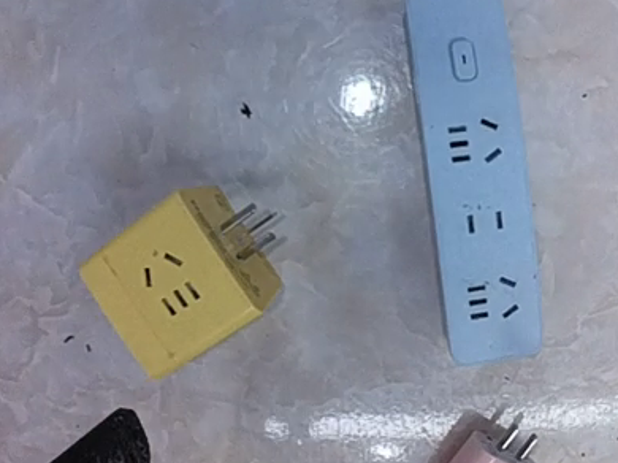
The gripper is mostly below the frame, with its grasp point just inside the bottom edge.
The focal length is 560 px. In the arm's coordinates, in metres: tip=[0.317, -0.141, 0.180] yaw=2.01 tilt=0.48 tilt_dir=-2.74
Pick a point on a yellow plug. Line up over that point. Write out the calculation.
Yellow plug: pixel (184, 278)
Spot straight below the gripper: (376, 278)
Gap right in the image ~ -0.075 m
Gap up in the image ~ 0.011 m
Image right, in the arm's axes = (cos(yaw), sin(yaw)) = (cos(2.01), sin(2.01)) = (-0.425, 0.905)
Image up, in the arm's axes = (-sin(yaw), cos(yaw)) = (-0.905, -0.425)
Move = gap right * image right + gap up * image up = -0.075 * (-0.425, 0.905) + 0.011 * (-0.905, -0.425) = (0.022, -0.073) m
New position = tip + move = (0.317, -0.141) + (0.022, -0.073) = (0.339, -0.214) m
Distance to move = sqrt(0.022**2 + (-0.073)**2) = 0.076 m
Lined up to begin with (within 0.02 m)? 0.076 >= 0.02, so no
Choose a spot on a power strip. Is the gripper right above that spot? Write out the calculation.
Power strip: pixel (457, 24)
Spot straight below the gripper: (376, 278)
Gap right in the image ~ 0.038 m
Gap up in the image ~ 0.115 m
Image right, in the arm's axes = (cos(yaw), sin(yaw)) = (cos(2.01), sin(2.01)) = (-0.425, 0.905)
Image up, in the arm's axes = (-sin(yaw), cos(yaw)) = (-0.905, -0.425)
Move = gap right * image right + gap up * image up = 0.038 * (-0.425, 0.905) + 0.115 * (-0.905, -0.425) = (-0.120, -0.014) m
New position = tip + move = (0.317, -0.141) + (-0.120, -0.014) = (0.197, -0.155) m
Distance to move = sqrt((-0.120)**2 + (-0.014)**2) = 0.121 m
Lined up (within 0.02 m)? 0.121 >= 0.02, so no
